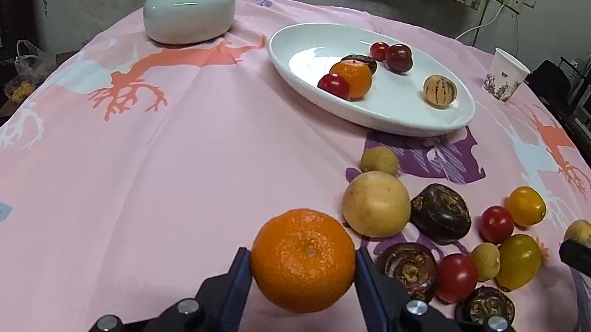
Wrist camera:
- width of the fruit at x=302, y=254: 1.6 in
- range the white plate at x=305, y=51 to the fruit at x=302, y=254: 12.0 in
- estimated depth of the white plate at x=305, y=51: 13.3 in
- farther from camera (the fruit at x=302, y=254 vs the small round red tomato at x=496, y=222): The small round red tomato
